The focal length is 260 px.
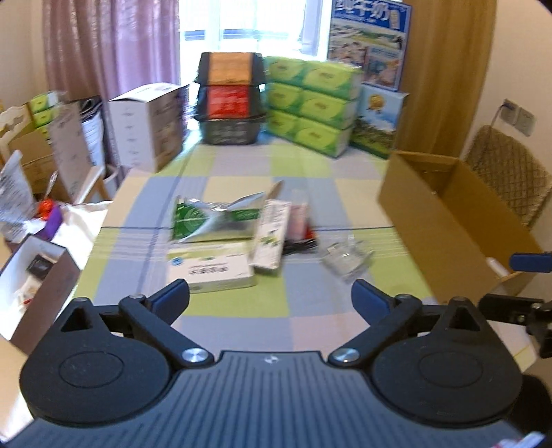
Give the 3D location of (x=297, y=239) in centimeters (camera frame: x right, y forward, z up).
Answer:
(4.1, 40.7, -3.2)

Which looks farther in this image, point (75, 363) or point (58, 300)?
point (58, 300)

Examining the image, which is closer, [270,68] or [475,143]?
[270,68]

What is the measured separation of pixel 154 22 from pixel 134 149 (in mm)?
1126

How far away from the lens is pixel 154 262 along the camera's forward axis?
0.379m

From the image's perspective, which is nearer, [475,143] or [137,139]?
[137,139]

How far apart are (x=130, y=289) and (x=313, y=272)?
0.928 feet

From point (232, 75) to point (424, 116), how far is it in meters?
0.714

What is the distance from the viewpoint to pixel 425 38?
58.4 cm

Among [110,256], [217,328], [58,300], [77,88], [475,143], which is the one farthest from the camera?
[77,88]

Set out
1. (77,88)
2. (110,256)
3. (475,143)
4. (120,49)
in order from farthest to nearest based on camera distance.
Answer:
(77,88)
(120,49)
(475,143)
(110,256)

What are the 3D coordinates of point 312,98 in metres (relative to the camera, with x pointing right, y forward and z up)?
(0.107, 0.613, 0.315)

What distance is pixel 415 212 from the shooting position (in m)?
0.404

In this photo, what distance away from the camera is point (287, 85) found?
2.078 ft

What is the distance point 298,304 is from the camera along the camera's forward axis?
1.129 feet

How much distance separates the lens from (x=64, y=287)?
529 mm

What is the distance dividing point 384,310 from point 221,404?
8.1 cm

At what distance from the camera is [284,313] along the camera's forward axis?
333 mm

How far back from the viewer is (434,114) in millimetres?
788

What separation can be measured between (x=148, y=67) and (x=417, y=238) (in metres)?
1.599

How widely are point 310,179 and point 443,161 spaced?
324mm

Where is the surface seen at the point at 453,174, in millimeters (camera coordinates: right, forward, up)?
(445, 509, 108)

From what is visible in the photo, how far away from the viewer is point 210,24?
4.131ft
